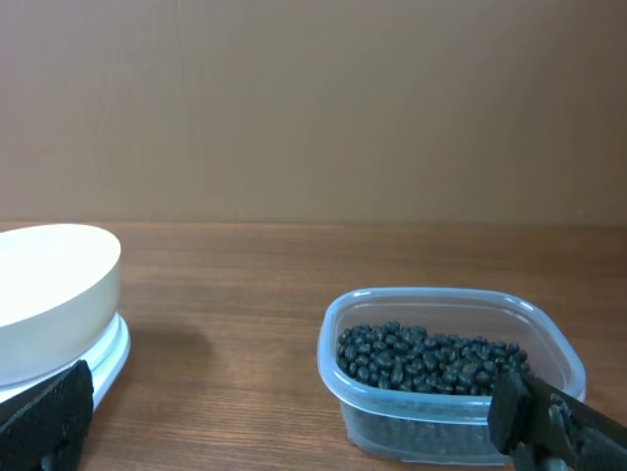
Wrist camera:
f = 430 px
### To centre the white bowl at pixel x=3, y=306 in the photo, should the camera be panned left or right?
Left.

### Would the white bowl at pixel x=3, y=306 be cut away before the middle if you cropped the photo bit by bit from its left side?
Yes.

